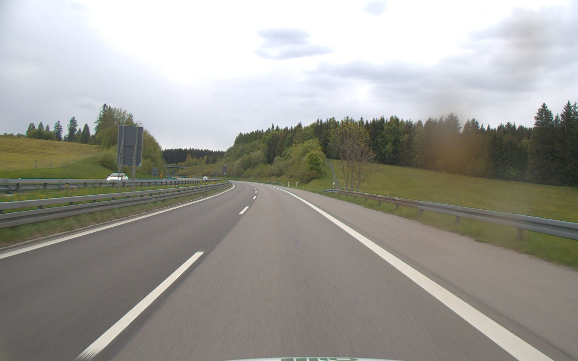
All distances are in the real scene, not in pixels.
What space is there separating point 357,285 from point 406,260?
2.51 meters

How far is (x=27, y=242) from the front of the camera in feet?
37.5

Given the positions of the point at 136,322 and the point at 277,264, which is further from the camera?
the point at 277,264

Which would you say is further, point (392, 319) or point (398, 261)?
point (398, 261)

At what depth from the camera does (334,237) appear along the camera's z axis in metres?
13.1

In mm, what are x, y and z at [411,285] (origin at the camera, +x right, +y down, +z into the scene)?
(1733, 1517, 7157)

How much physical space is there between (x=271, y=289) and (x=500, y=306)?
297 centimetres

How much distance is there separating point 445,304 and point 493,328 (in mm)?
978

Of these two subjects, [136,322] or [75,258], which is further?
[75,258]

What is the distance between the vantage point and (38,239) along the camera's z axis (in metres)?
12.1

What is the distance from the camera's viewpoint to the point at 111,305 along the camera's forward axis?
5.90 metres

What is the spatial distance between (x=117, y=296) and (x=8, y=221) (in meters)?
6.63

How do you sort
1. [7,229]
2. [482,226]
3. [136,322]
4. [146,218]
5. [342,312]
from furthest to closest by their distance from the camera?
[146,218] → [482,226] → [7,229] → [342,312] → [136,322]

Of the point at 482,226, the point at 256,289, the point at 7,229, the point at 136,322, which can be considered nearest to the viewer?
the point at 136,322

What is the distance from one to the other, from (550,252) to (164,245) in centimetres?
845

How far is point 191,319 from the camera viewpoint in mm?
5349

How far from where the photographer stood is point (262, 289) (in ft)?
22.4

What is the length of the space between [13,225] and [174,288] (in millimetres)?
6724

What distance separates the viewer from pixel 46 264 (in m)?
8.90

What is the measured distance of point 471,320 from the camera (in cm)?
533

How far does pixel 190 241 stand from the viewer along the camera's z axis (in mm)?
12171

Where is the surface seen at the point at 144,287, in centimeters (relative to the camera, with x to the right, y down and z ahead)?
(-212, 148, 691)

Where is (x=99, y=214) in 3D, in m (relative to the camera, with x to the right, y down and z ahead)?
(-6.71, 1.21, 16.80)
